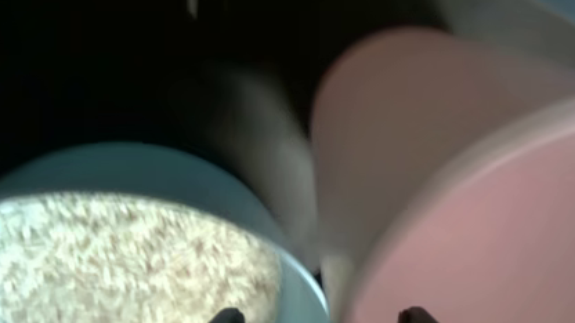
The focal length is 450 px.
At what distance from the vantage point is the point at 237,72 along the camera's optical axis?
0.431ft

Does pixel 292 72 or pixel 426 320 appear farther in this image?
pixel 292 72

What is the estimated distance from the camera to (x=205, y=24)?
4.89 inches

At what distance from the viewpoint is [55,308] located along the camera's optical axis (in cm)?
15.4

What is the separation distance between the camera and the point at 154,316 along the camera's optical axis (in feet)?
0.52

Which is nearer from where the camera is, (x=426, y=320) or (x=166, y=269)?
(x=426, y=320)

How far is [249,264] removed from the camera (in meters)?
0.15

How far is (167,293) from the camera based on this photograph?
6.14 inches

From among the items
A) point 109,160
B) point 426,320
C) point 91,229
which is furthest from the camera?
point 91,229

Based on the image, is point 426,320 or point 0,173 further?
point 0,173

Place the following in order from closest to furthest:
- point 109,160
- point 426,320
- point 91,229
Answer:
point 426,320
point 109,160
point 91,229

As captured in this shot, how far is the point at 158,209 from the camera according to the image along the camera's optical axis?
0.466ft

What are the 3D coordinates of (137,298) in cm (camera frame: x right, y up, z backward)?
(-5.1, -4.7, -15.6)

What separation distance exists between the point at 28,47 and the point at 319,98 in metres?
0.08

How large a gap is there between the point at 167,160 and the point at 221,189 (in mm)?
17

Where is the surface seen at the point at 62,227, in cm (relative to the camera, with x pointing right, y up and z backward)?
(-6.8, -2.0, -14.1)

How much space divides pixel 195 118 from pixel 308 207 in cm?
5.0

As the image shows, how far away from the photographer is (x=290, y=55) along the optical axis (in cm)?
13.1

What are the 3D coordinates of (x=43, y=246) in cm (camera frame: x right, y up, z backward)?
(-7.5, -2.6, -14.4)

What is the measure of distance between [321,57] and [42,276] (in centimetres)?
11.3

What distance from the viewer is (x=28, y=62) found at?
4.87 inches

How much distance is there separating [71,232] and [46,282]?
2.2 cm

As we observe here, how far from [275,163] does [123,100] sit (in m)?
0.05
